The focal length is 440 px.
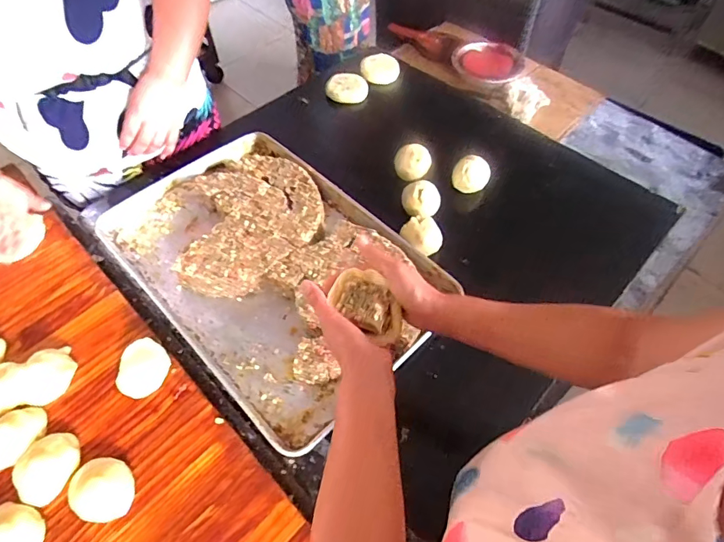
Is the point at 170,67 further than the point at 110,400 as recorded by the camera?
Yes

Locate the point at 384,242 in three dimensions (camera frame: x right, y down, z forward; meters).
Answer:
(0.041, -0.052, 0.809)

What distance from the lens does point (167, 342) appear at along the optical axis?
760 millimetres

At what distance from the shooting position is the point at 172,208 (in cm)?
90.9

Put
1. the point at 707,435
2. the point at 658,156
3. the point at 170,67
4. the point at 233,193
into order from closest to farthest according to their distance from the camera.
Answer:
the point at 707,435, the point at 170,67, the point at 233,193, the point at 658,156

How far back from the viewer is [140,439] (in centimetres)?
64.6

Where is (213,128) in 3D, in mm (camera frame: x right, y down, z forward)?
(-361, -346, 1075)

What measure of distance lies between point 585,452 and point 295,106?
1.073 metres

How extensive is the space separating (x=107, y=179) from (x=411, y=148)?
0.655m

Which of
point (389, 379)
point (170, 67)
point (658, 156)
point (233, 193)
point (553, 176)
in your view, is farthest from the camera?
point (658, 156)

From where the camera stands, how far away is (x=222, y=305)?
0.803 m

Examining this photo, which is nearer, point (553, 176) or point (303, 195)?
point (303, 195)

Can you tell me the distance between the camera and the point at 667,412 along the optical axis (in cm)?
29.6

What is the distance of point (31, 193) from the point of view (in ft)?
2.771

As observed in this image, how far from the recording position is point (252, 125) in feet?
3.840

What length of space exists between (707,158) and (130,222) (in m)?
1.343

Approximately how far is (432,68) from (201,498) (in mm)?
1167

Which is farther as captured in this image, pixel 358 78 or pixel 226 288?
pixel 358 78

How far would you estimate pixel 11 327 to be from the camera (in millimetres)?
741

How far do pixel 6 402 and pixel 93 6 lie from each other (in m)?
0.602

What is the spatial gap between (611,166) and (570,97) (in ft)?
0.868

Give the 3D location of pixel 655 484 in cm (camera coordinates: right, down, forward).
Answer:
(17.5, 12.8, 26.4)

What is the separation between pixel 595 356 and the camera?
449 mm
